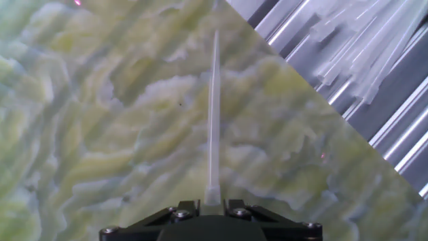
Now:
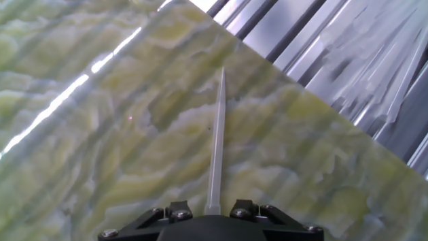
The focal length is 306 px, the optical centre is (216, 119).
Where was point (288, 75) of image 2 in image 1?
[270, 44]
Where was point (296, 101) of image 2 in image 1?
[275, 77]
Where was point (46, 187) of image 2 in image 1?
[4, 162]
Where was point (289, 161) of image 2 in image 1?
[260, 140]
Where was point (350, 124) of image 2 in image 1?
[326, 103]
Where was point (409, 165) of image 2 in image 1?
[372, 145]
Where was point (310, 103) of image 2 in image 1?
[289, 79]
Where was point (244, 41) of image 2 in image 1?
out of view
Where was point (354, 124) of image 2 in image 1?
[329, 103]
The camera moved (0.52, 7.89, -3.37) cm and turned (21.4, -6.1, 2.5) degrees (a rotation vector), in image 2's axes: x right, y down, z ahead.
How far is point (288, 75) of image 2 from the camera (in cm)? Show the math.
Match in image 1: (270, 44)
Lens distortion: small
With the camera's turn undone = (270, 44) rotated by (-21.4, 6.1, -2.5) degrees = (302, 157)
Disparity in y = 157 - 75 = 82 px
Pixels from centre = 157 - 119 = 38 px
Depth = (focal length × move down - pixels from centre × move ahead) / disparity = (306 × 7.89 - 38 × (-3.37)) / 82 = (2414.34 - (-128.06)) / 82 = 2542.4 / 82 = 31.0 cm
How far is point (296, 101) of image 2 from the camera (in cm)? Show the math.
Match in image 1: (275, 77)
Lens distortion: small
With the camera's turn undone = (275, 77) rotated by (-21.4, 6.1, -2.5) degrees = (312, 190)
Disparity in y = 190 - 101 = 89 px
Pixels from centre = 190 - 119 = 71 px
Depth = (focal length × move down - pixels from centre × move ahead) / disparity = (306 × 7.89 - 71 × (-3.37)) / 89 = (2414.34 - (-239.27)) / 89 = 2653.61 / 89 = 29.8 cm
